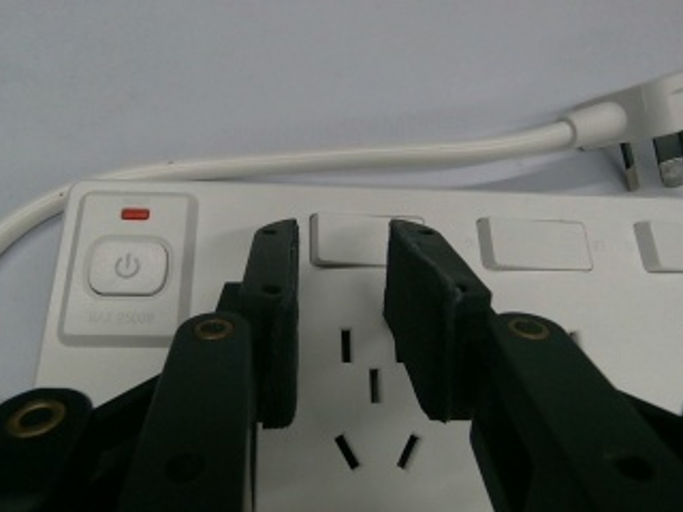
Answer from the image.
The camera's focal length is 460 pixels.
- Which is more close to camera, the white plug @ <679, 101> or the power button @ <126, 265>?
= power button
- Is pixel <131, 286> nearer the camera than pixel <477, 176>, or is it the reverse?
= pixel <131, 286>
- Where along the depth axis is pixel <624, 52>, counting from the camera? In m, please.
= 0.189
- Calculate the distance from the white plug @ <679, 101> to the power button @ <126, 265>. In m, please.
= 0.157
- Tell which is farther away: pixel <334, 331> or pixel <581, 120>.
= pixel <581, 120>
